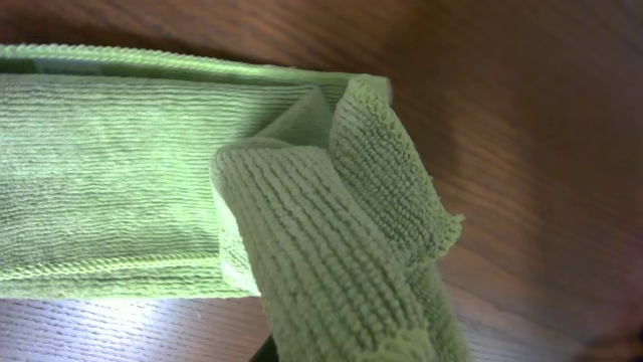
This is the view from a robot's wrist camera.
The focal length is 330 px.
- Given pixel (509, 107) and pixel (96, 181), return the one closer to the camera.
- pixel (96, 181)
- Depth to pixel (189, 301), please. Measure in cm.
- around 17.0 cm
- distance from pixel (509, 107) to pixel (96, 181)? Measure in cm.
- around 21.1 cm
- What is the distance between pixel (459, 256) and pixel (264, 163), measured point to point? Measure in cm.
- around 15.5 cm
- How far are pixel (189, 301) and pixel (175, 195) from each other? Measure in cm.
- around 6.1 cm
